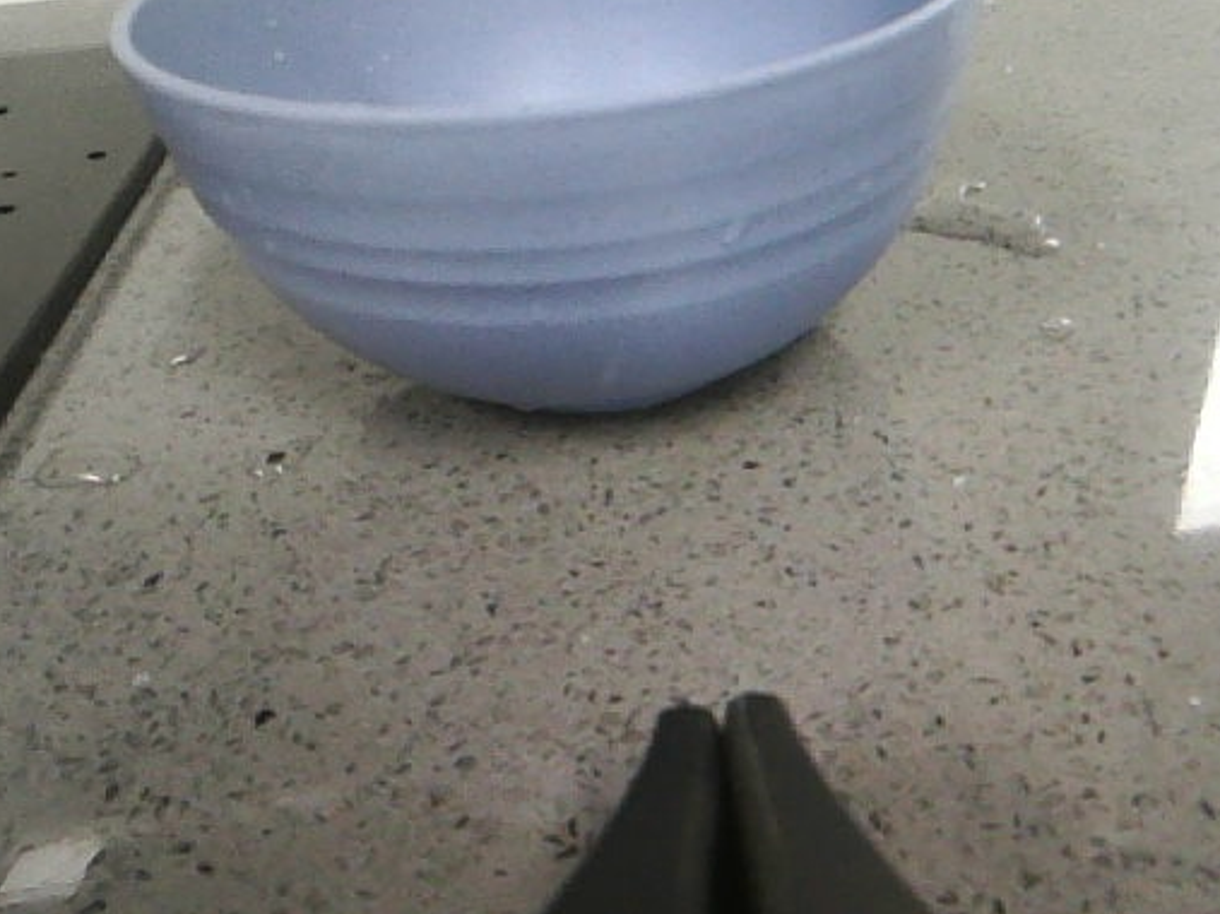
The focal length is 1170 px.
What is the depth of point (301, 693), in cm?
17.3
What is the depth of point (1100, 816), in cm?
14.9
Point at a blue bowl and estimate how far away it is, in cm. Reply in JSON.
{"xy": [552, 133], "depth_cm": 15.2}
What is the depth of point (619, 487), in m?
0.209
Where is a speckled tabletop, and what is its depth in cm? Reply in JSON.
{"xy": [1105, 636], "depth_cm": 17.4}
